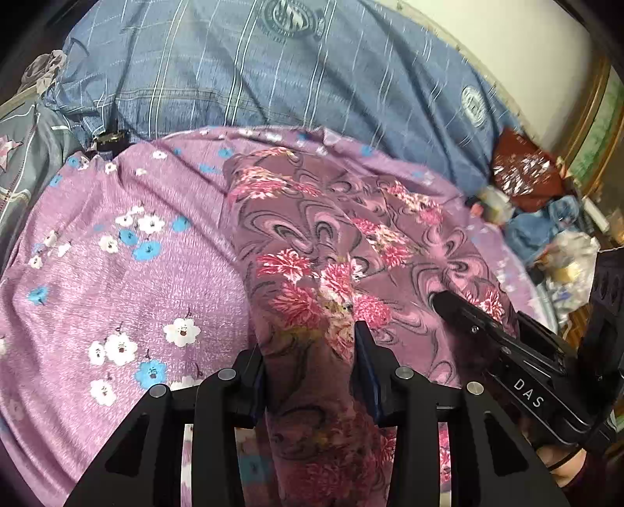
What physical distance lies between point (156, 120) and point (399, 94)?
45.3cm

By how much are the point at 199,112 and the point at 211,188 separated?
17.1 cm

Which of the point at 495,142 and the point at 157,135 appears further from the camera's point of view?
the point at 495,142

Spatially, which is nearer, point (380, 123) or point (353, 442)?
point (353, 442)

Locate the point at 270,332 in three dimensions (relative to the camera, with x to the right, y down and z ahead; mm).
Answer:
(-18, 29, 99)

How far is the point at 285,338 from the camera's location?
0.319 ft

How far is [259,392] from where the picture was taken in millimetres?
77

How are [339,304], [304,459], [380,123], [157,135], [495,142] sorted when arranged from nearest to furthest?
1. [304,459]
2. [339,304]
3. [157,135]
4. [380,123]
5. [495,142]

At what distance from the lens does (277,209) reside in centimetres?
15.1

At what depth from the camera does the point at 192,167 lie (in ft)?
0.891

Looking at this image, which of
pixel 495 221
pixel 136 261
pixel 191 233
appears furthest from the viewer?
pixel 495 221

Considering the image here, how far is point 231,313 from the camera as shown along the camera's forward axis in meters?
0.170

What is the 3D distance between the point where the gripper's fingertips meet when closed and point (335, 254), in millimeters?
48

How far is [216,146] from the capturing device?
0.315m

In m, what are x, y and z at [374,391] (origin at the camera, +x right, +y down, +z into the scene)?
(0.021, 0.043, 0.072)

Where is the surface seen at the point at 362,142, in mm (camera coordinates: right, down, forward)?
(93, -233, 403)

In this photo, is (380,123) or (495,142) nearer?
(380,123)

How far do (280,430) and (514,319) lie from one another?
0.661 ft

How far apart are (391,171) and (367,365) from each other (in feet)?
1.272

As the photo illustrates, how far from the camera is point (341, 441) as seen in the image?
76 millimetres

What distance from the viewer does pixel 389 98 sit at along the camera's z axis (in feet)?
1.213

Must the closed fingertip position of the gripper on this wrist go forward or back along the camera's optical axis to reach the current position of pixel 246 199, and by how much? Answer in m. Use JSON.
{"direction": "forward", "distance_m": 0.023}

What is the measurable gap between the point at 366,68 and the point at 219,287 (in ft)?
1.484

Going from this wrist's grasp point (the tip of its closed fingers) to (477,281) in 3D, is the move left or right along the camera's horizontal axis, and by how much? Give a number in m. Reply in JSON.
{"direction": "right", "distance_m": 0.151}

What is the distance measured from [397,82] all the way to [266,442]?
568 millimetres

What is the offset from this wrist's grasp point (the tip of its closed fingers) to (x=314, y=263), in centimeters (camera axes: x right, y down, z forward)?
(0.1, -3.6, 0.1)

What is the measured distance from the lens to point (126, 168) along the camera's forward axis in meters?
0.223
